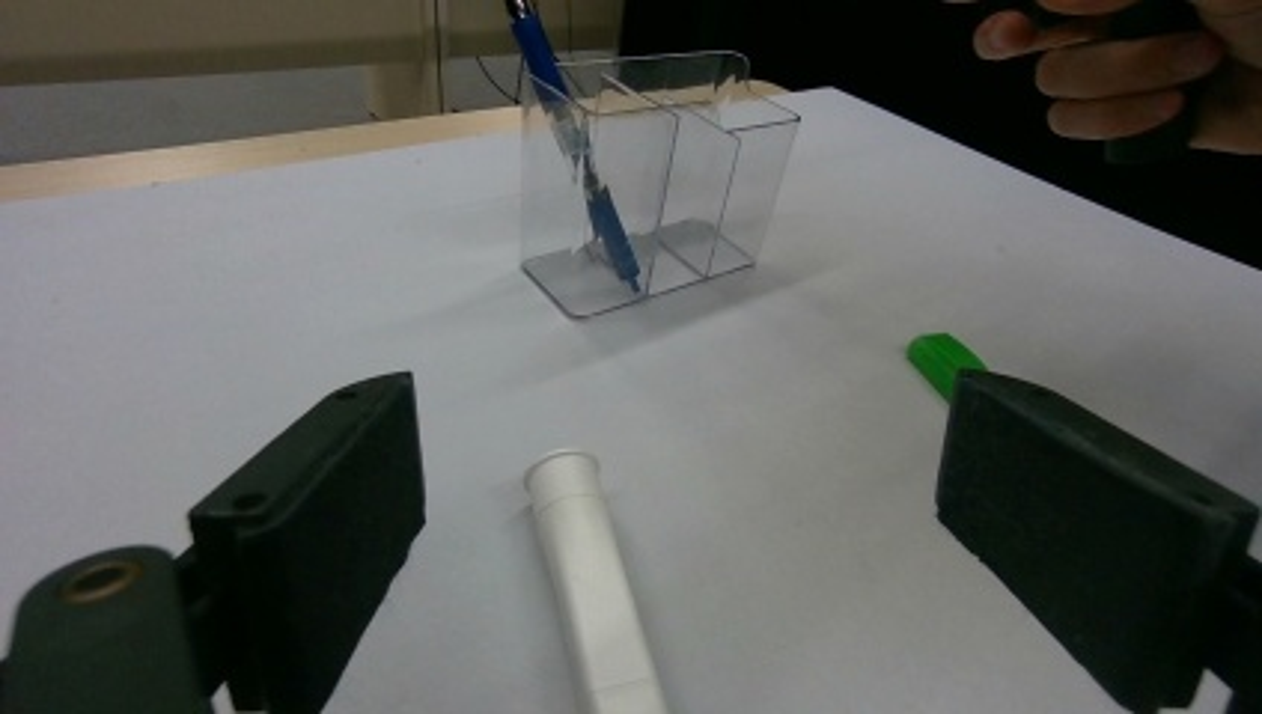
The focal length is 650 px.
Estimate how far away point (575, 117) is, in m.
0.257
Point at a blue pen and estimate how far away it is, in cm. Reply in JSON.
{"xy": [596, 212], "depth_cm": 27.8}
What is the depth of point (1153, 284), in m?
0.426
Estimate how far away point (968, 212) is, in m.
0.475
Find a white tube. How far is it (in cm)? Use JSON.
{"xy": [614, 676], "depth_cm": 17.0}
